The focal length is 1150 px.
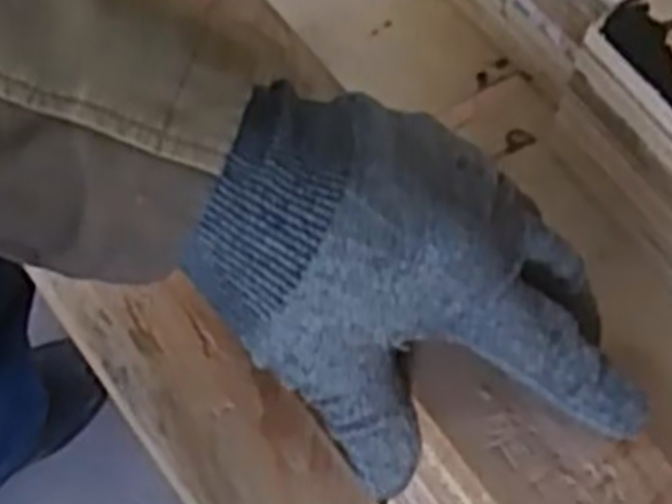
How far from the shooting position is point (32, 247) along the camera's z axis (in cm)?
36.5

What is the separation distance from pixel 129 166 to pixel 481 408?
14.3cm

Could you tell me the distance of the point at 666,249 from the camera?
50.9 centimetres

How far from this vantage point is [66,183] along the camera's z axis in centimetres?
32.9

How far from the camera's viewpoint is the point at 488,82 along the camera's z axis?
1.928ft

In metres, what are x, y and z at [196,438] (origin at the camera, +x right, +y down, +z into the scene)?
(-0.057, 0.076, 0.463)

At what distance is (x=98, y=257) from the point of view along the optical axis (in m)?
0.356

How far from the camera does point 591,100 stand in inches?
19.96

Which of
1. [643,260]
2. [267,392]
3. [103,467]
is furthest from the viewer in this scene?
[103,467]

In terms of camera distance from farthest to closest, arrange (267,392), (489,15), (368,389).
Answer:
(489,15) > (267,392) > (368,389)

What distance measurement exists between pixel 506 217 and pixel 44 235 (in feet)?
0.471

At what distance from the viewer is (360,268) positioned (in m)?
0.340

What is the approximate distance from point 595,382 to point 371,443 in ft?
0.244

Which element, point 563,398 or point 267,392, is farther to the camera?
point 267,392

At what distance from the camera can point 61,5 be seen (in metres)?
0.325

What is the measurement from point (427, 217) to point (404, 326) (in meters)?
0.037

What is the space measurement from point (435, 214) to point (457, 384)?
6.7 cm

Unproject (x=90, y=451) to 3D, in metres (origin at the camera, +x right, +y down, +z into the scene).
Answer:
(-0.238, 0.194, 1.100)

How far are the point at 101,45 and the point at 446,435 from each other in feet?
0.537

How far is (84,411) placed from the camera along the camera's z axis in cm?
109.7

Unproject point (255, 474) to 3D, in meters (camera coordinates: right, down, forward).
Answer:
(-0.032, 0.089, 0.455)

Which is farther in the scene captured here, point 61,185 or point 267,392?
point 267,392
